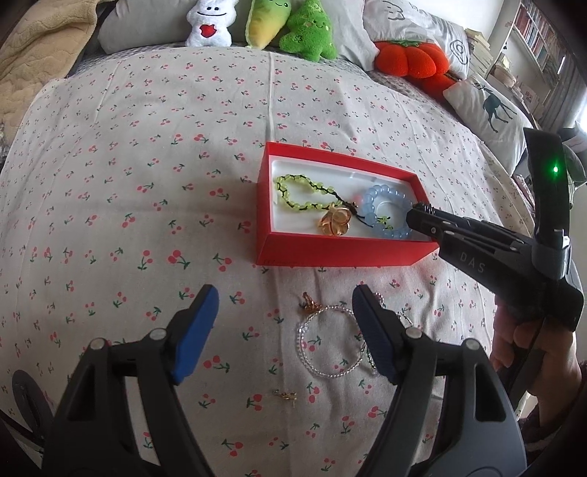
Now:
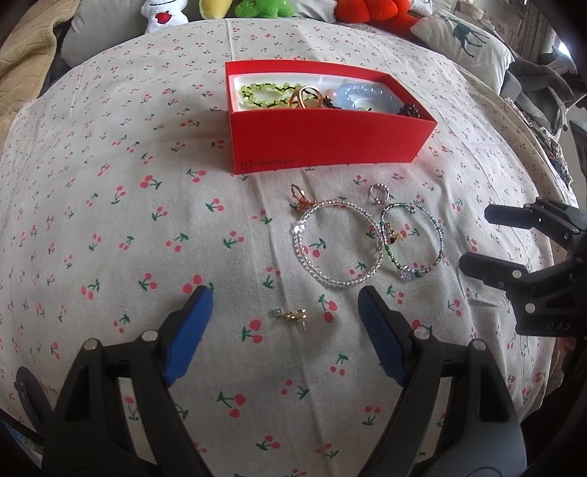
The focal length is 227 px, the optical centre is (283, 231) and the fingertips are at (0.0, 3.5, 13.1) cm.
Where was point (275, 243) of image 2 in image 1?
[282, 339]
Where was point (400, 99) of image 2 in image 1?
[417, 201]
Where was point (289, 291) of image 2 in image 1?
[287, 378]
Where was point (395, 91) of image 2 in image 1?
[416, 193]
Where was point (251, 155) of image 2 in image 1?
[275, 257]
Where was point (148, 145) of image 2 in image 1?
[176, 210]
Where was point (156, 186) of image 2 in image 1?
[184, 266]
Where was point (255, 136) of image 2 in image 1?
[284, 248]
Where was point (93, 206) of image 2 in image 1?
[118, 262]
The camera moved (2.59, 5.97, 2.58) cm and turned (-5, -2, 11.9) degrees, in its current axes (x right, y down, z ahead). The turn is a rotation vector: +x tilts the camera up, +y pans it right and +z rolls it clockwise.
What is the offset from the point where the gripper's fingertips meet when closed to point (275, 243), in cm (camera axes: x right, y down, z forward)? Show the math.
Match in image 1: (282, 339)
Lens distortion: too large to triangulate
Depth ≈ 14.1 cm
Right of the camera = (x - centre x) · depth / focal length = (275 - 283) · 14.1 / 227 = -0.5 cm
Down from the camera = (y - centre y) · depth / focal length = (243 - 231) · 14.1 / 227 = 0.7 cm
From the fingertips = (right, down, depth) - fingertips = (-0.5, 0.7, 14.1) - (0.0, 3.5, 13.1) = (-0.5, -2.8, 1.0) cm
If I closed now, would that point be between the fingertips? no
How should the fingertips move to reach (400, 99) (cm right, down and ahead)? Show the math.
Match in image 1: (417, 201)
Lens distortion: too large to triangulate
Depth ≈ 18.6 cm
Right of the camera ≈ 12.3 cm
Down from the camera ≈ -13.9 cm
From the fingertips = (right, down, depth) - fingertips = (12.3, -13.9, 18.6) - (0.0, 3.5, 13.1) = (12.3, -17.4, 5.5) cm
If I closed now, would that point be between the fingertips? no
